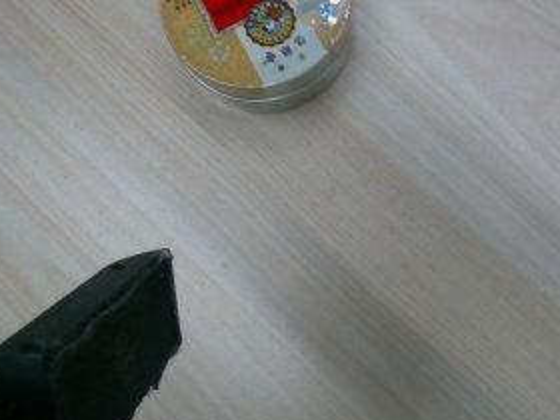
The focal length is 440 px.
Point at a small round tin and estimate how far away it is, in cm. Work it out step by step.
Location: (263, 51)
Opposite edges: (181, 56), (347, 56)
Apparent span = 347 − 181 = 166 px
Physical span ≈ 5.9 cm
Depth = focal length × physical span / apparent span = 440 × 5.9 / 166 = 15.6 cm
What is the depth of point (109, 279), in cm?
7.6
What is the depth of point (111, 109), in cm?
17.6
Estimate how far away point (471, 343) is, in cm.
16.2
